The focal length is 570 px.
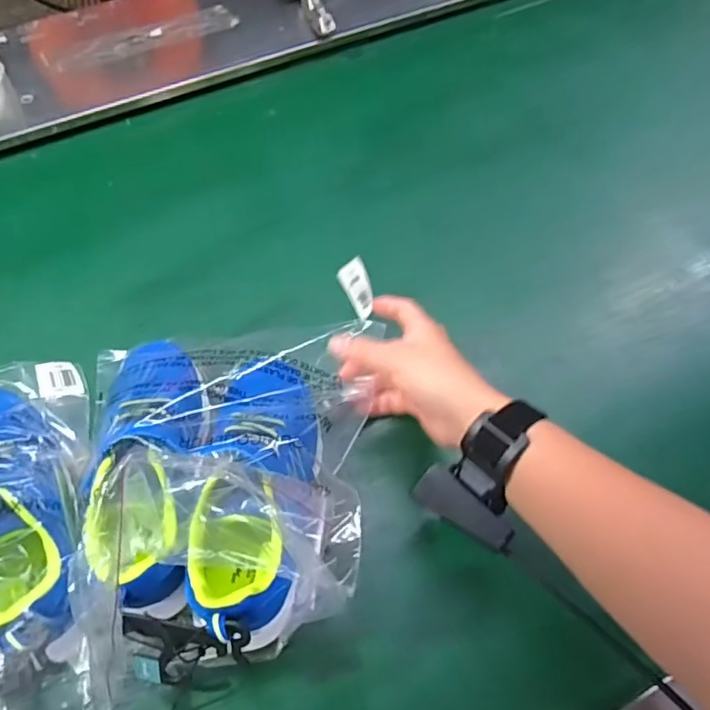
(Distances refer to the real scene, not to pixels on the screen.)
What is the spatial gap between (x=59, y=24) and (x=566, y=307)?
768 mm

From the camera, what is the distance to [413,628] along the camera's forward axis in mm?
398

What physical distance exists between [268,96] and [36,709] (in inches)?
27.72

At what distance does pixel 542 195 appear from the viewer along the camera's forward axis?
0.63 meters

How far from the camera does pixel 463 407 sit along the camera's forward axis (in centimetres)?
39.3

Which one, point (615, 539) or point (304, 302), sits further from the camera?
point (304, 302)

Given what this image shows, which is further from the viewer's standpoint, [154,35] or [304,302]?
[154,35]

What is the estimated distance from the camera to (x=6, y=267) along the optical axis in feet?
1.89

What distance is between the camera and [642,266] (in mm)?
606

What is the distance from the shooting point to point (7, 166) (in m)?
0.65

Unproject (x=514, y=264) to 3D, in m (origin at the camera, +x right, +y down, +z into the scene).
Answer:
(0.161, -0.090, 0.608)

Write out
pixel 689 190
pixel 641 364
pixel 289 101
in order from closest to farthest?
pixel 641 364
pixel 689 190
pixel 289 101

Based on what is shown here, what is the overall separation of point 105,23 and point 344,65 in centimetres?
39.0

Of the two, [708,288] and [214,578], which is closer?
[214,578]

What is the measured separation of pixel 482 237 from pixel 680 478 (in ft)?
0.94

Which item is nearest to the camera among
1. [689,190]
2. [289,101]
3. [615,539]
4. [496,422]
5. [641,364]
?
[615,539]

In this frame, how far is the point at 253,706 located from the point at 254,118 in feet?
2.14

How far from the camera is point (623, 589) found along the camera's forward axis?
12.38 inches

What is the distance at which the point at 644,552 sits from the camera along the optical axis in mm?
307

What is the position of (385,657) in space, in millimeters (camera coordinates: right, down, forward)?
(20, 209, 385)

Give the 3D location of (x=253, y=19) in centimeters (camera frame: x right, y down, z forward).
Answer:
(-14.4, -45.9, 80.4)

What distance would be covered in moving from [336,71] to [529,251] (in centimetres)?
38.1

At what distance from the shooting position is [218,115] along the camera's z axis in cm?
73.5
